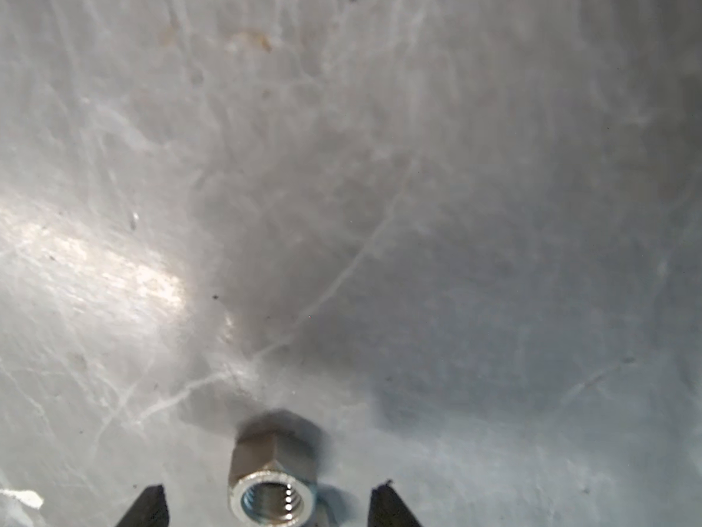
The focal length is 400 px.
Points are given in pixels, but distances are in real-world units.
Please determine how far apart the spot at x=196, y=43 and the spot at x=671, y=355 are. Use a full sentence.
The Euclidean distance from the spot at x=196, y=43 to the spot at x=671, y=355 measures 13.2 centimeters.
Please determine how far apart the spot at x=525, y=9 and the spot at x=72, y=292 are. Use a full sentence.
The Euclidean distance from the spot at x=525, y=9 to the spot at x=72, y=292 measures 11.0 centimeters.
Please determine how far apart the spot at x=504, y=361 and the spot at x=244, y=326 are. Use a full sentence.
The Euclidean distance from the spot at x=504, y=361 to the spot at x=244, y=326 measures 6.7 centimeters.
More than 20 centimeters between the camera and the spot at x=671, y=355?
no
